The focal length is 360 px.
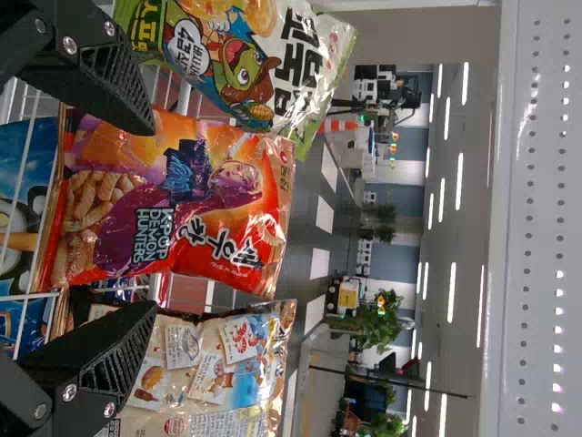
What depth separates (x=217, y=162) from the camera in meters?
0.324

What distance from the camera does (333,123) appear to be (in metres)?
4.028

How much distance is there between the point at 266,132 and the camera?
0.379m

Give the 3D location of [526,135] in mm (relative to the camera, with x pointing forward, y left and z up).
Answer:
(332, -216, 76)

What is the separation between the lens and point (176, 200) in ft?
0.999

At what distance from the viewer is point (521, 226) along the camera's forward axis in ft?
1.062

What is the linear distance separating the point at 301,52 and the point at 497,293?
0.984 feet

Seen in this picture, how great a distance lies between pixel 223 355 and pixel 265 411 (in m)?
0.080

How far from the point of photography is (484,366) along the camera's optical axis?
1.035ft

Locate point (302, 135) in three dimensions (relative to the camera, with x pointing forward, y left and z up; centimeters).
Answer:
(40.3, -0.8, 9.1)

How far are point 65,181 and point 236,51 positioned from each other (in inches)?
7.30

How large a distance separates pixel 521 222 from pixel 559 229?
0.031m

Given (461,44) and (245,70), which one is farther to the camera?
(461,44)

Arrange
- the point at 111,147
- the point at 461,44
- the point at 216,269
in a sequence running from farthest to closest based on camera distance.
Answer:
the point at 461,44 → the point at 216,269 → the point at 111,147

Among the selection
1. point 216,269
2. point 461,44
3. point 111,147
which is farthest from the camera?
point 461,44

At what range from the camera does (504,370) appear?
31.2cm

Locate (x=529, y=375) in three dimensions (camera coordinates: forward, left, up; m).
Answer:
(0.307, -0.203, -0.138)

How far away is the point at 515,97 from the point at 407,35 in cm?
17.4

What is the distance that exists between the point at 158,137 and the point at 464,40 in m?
0.389

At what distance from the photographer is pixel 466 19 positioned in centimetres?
40.2

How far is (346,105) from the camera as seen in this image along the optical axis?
222.9 centimetres

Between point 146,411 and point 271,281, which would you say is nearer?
point 146,411
